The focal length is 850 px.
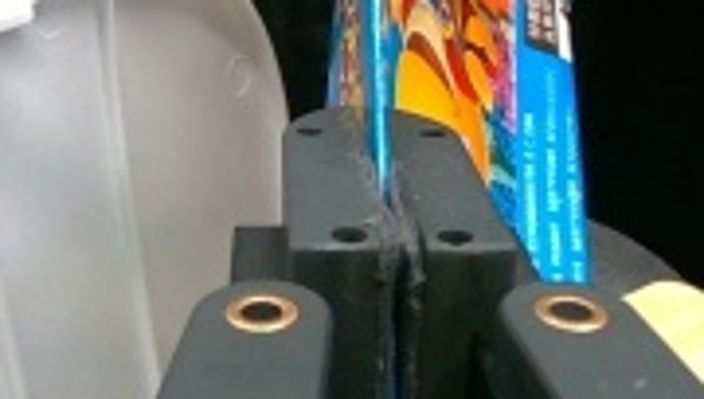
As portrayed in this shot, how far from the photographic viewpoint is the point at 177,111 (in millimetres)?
161

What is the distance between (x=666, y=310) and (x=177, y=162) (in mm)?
623

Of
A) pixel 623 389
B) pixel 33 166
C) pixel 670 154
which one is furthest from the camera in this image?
pixel 670 154

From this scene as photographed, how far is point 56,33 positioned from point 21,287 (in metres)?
0.04

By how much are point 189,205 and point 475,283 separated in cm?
9.4

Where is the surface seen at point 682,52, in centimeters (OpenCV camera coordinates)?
(54.3, -24.2, 143.1)

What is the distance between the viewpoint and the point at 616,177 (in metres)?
1.61

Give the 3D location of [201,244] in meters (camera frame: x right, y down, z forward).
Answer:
(-0.032, 0.009, 0.176)

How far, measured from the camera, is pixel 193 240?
17.3 cm

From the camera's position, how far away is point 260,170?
0.631 ft

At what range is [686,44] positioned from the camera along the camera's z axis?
142.4cm

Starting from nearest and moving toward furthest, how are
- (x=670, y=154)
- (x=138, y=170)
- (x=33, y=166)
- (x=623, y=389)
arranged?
(x=623, y=389), (x=33, y=166), (x=138, y=170), (x=670, y=154)

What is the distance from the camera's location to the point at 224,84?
174 millimetres

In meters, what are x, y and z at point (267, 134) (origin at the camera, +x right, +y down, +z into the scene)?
(-0.019, -0.015, 0.193)

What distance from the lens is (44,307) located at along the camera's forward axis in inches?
5.38

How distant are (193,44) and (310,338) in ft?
0.33

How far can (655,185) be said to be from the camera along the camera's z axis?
1538 mm

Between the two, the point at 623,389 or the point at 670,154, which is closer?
the point at 623,389

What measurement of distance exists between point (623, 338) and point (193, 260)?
11.4 centimetres

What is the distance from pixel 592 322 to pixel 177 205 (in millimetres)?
103

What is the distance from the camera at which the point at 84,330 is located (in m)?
0.15

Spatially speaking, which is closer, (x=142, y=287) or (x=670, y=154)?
(x=142, y=287)

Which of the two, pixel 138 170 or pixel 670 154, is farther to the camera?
pixel 670 154
